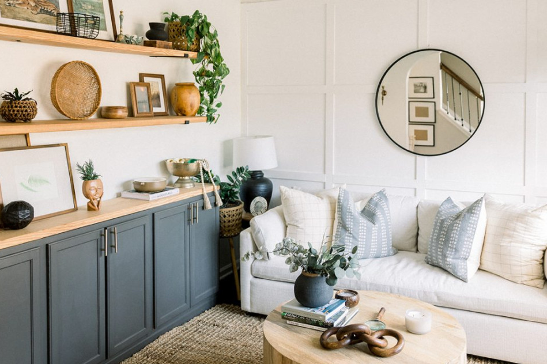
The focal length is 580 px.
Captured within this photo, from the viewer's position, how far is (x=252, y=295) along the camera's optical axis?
3.96 meters

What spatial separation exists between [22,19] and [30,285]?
135cm

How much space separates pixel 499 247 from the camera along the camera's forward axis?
3477mm

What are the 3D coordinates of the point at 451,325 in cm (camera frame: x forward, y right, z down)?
(267, 82, 67)

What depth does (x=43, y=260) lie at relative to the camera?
8.88 ft

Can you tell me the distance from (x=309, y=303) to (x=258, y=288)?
1266 mm

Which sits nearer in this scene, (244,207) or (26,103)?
(26,103)

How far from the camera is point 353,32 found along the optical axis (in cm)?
462

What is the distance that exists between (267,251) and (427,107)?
65.0 inches

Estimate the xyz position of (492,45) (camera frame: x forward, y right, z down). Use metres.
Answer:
(4.16, 1.53, -0.95)

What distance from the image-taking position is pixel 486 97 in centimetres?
419

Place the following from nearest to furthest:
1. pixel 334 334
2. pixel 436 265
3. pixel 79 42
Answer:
pixel 334 334 → pixel 79 42 → pixel 436 265

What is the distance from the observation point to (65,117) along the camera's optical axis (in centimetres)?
332

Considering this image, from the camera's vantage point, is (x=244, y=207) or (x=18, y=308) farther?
(x=244, y=207)

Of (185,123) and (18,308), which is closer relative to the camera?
(18,308)

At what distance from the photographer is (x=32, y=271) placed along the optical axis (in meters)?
2.64

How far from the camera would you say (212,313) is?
4073 mm

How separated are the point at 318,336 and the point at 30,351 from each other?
1.35 m

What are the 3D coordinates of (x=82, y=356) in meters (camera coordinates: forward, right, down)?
(2.98, -1.01, 0.92)

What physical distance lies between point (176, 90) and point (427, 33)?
1891 mm

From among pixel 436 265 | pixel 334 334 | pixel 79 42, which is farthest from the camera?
pixel 436 265

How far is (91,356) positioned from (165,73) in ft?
6.78

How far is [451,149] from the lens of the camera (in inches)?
170
